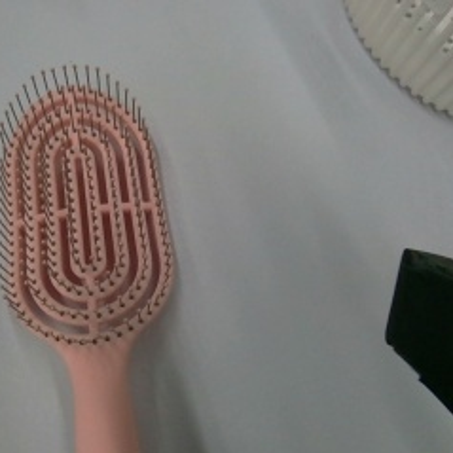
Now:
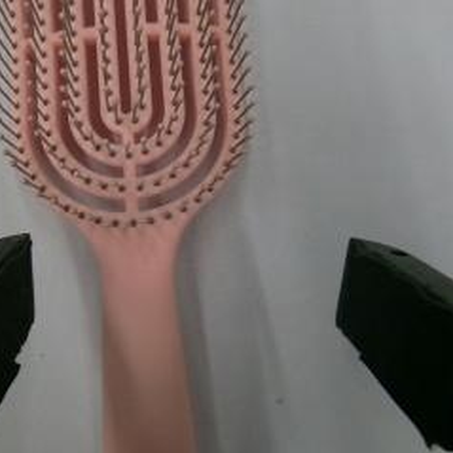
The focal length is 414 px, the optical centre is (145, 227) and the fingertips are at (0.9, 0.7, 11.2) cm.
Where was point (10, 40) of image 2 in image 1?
[8, 221]
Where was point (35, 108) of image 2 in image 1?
[24, 266]
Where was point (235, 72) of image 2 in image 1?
[163, 231]
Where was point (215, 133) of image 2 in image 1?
[152, 273]
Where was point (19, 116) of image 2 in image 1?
[14, 271]
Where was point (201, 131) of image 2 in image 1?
[141, 272]
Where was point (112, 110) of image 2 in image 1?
[78, 263]
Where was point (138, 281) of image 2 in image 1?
[99, 385]
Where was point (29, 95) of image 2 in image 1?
[21, 258]
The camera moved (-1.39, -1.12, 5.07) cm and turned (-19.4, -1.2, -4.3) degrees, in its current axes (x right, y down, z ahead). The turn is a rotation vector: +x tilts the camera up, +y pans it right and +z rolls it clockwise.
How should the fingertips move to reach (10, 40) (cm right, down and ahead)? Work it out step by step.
In image 1: (8, 221)
Lens distortion: small, but the parallax is too slight for a reliable depth
Depth ~ 12.5 cm
Right of the camera = (x - centre x) * depth / focal length = (10 - 145) * 12.5 / 414 = -4.1 cm
Down from the camera = (y - centre y) * depth / focal length = (40 - 227) * 12.5 / 414 = -5.6 cm
From the fingertips = (right, down, depth) - fingertips = (-4.1, -5.6, 12.5) - (0.9, 0.7, 11.2) = (-5.0, -6.3, 1.3) cm
If I closed now, would that point be between the fingertips? no
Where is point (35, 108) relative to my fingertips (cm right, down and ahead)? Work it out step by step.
In image 1: (24, 266)
Lens distortion: small
Corrected for the turn = (24, 266) rotated by (19.4, 1.2, 4.3) degrees = (33, 115)
Shift in y = 115 - 108 = 7 px, too small to triangulate
Depth ~ 12.3 cm
Right of the camera = (x - centre x) * depth / focal length = (35 - 145) * 12.3 / 414 = -3.3 cm
Down from the camera = (y - centre y) * depth / focal length = (108 - 227) * 12.3 / 414 = -3.5 cm
From the fingertips = (right, down, depth) - fingertips = (-3.3, -3.5, 12.3) - (0.9, 0.7, 11.2) = (-4.2, -4.2, 1.1) cm
If I closed now, would that point be between the fingertips? no
